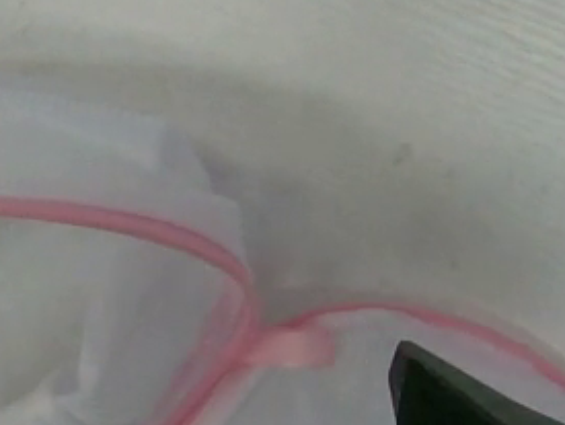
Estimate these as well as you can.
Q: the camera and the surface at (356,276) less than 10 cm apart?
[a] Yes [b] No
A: [b]
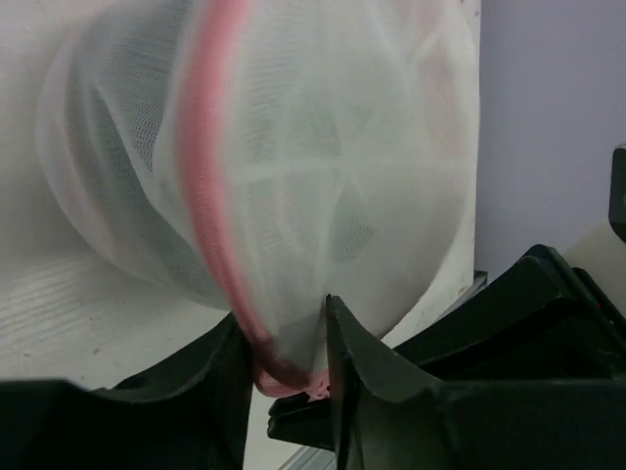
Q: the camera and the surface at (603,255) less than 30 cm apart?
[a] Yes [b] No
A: [a]
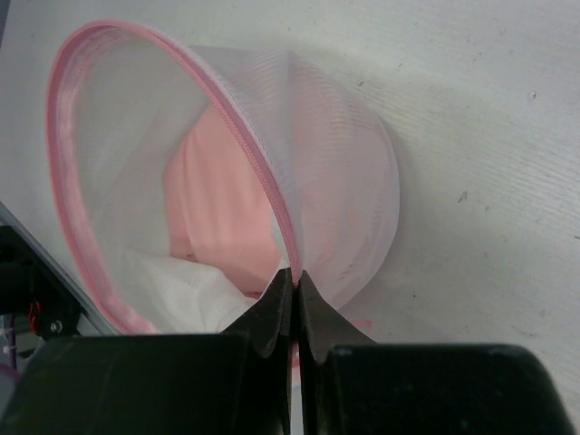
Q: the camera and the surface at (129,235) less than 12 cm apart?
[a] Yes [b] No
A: [b]
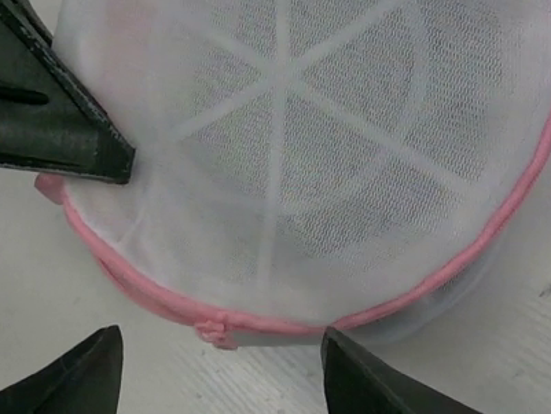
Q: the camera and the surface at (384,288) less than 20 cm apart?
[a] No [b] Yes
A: [b]
